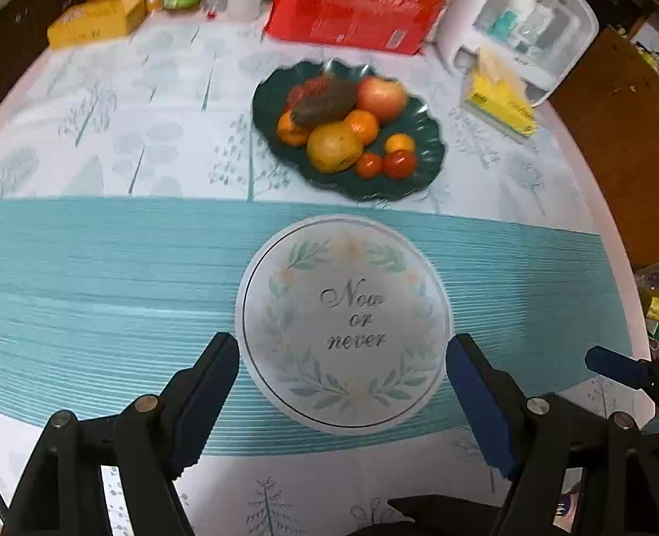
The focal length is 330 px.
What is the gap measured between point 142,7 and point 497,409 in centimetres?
71.4

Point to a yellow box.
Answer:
(96,22)

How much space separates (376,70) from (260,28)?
8.60 inches

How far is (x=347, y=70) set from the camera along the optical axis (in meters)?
0.400

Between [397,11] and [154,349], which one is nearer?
[154,349]

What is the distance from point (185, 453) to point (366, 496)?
0.223m

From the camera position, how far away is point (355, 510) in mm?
217

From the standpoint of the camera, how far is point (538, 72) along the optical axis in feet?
1.466

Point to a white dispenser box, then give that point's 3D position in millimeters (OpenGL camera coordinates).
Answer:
[527,20], at (385, 479, -412)

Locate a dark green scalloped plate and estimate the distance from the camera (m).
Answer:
[423, 142], 0.384 m

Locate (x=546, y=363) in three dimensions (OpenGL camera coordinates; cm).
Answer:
(25.5, -11.6, -31.5)

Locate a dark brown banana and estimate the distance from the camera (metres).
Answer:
(327, 103), 0.291 metres

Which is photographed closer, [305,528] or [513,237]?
[305,528]

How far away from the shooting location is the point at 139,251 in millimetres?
261

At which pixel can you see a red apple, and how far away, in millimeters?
(382, 98), 339 millimeters

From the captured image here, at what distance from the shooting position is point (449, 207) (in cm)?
36.8

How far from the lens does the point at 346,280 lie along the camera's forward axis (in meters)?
0.298

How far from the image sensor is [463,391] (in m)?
0.095

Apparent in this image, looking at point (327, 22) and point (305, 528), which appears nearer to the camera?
point (305, 528)

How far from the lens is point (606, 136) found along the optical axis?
130.3cm

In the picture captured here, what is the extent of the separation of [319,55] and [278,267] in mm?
367

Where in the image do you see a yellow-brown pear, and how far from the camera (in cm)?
[334, 148], 30.1 cm

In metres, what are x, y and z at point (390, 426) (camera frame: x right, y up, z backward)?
(0.051, -0.135, -0.254)
